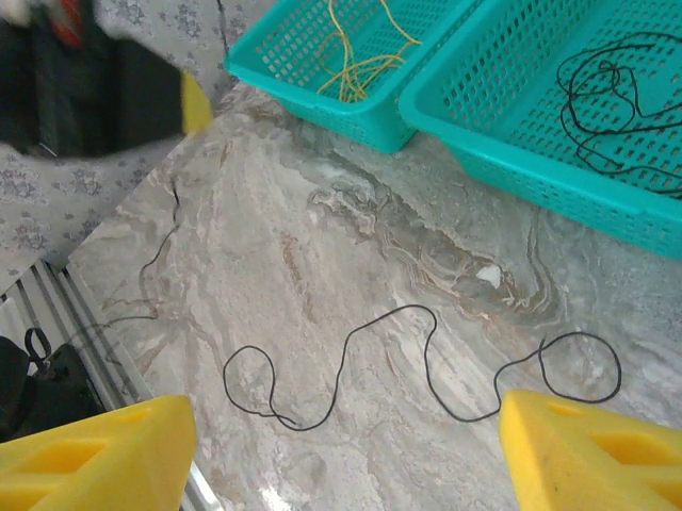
the teal basket located at column 488, row 96 up/down from approach axis (gripper frame) = Up: 42 millimeters
the teal basket located at column 488, row 96 left or right of hand = Right
the teal basket located at column 488, row 96 forward separation from the gripper tips along the tool axis = 347 millimeters
